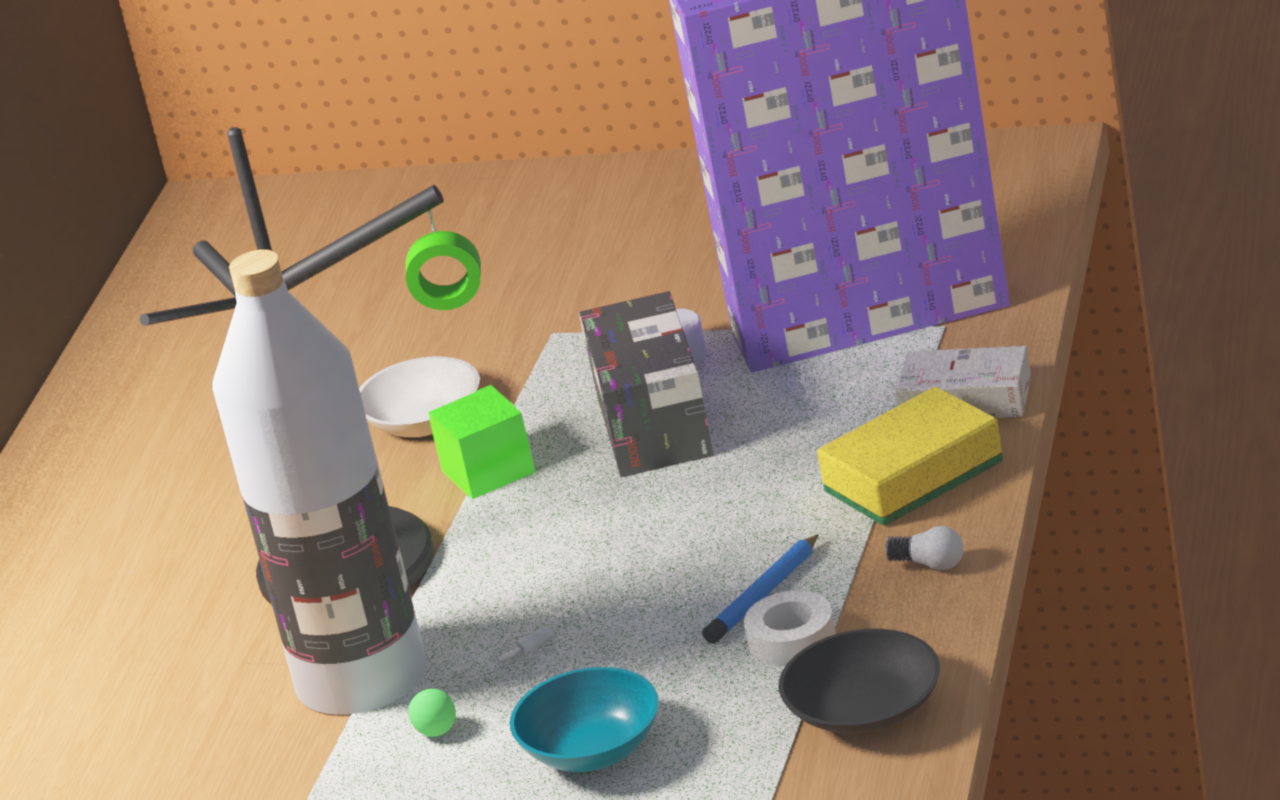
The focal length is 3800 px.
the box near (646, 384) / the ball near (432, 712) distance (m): 0.32
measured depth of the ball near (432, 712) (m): 2.39
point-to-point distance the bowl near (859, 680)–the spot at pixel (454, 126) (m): 0.86
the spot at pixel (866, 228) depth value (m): 2.68
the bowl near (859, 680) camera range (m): 2.37
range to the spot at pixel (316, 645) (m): 2.42
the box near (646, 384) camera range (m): 2.60
